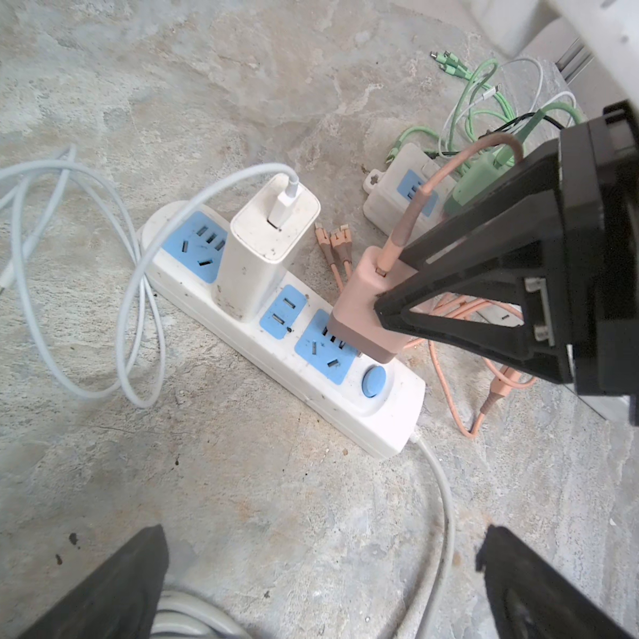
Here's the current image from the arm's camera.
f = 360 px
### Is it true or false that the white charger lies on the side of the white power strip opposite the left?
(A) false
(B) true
A

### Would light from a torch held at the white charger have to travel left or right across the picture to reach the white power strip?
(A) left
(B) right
B

